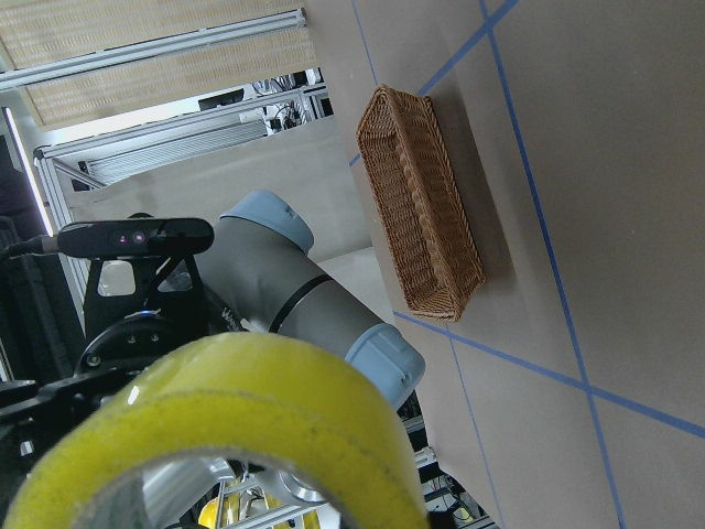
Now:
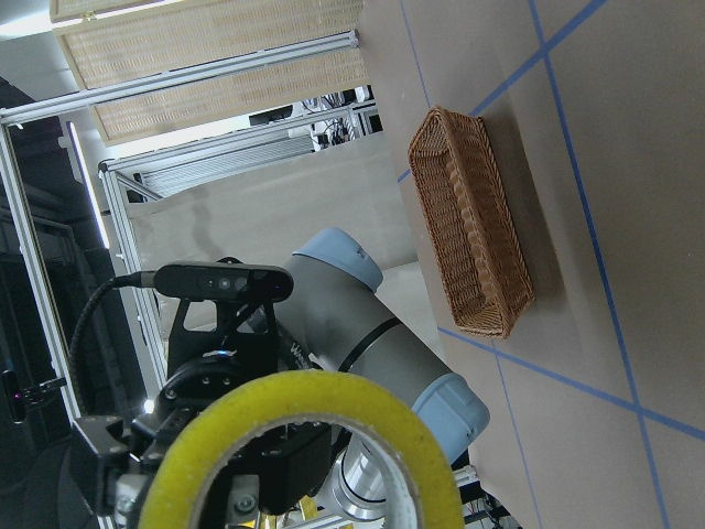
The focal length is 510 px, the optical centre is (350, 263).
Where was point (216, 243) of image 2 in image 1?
hidden
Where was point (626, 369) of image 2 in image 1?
[574, 349]
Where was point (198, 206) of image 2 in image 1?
[144, 194]
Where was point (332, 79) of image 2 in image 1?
[281, 61]
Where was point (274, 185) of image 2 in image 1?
[224, 171]
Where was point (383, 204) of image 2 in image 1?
[337, 189]
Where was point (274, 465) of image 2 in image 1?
moved
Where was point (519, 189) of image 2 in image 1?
[467, 170]
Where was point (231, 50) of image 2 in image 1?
[173, 28]
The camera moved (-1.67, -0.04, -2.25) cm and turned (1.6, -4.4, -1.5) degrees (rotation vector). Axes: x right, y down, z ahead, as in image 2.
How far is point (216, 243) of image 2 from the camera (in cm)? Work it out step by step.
Match in image 1: hidden, so can't triangulate
Estimated depth ≈ 168.1 cm
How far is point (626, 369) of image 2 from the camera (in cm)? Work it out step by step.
Match in image 1: (574, 349)
Lens distortion: small
Corrected for the turn = (574, 349) rotated by (-1.6, 4.4, 1.5) degrees = (621, 374)
Disparity in x = 621 - 626 = -5 px, too small to triangulate
Estimated depth ≈ 55.1 cm
